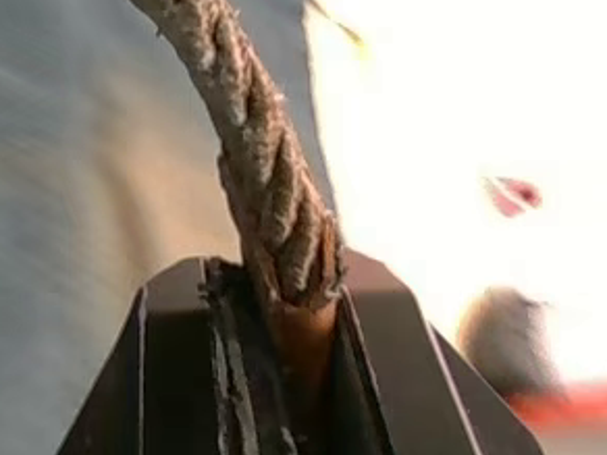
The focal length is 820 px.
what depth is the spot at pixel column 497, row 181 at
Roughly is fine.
26 inches
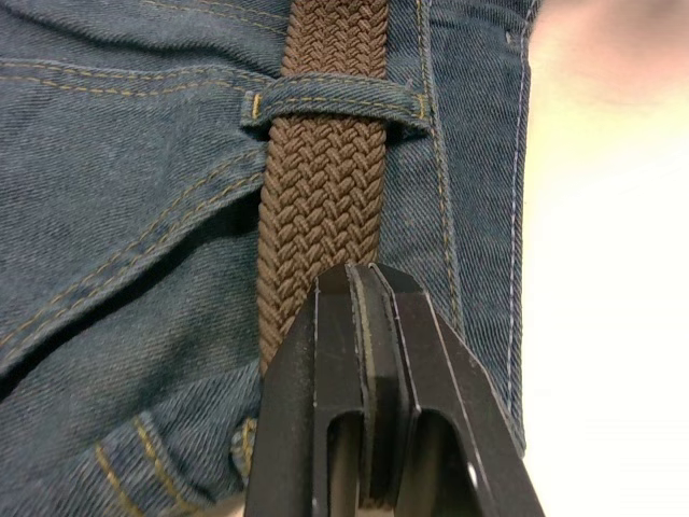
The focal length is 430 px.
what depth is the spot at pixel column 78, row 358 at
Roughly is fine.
4 inches
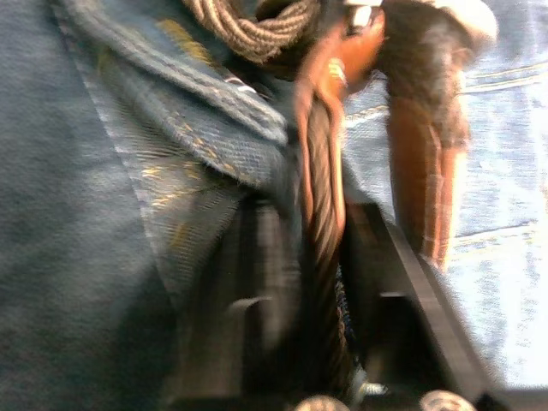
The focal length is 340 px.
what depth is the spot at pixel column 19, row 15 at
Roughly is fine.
3 inches
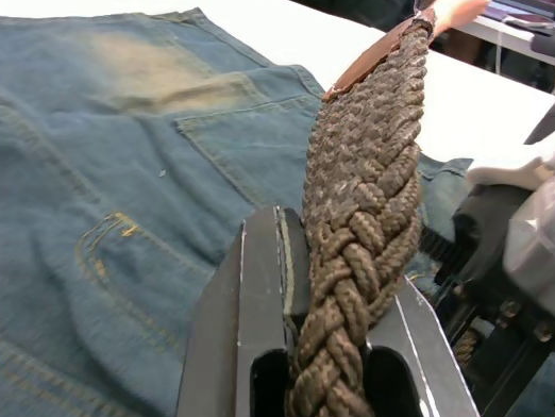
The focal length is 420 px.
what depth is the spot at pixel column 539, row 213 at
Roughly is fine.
4 inches
